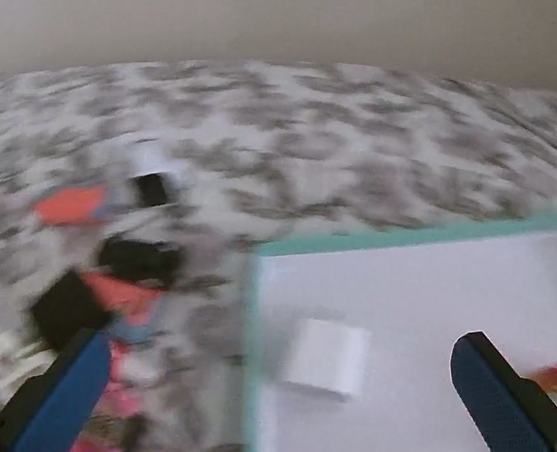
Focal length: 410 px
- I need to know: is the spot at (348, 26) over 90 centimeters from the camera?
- No
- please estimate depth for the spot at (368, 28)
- 46.3 centimeters
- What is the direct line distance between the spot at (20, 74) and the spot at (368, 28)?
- 55.2 centimeters
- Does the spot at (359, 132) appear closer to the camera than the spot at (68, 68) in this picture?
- Yes
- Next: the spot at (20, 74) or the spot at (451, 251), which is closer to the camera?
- The spot at (451, 251)
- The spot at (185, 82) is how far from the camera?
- 46.0 centimeters
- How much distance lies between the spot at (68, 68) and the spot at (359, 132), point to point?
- 45.1 centimeters
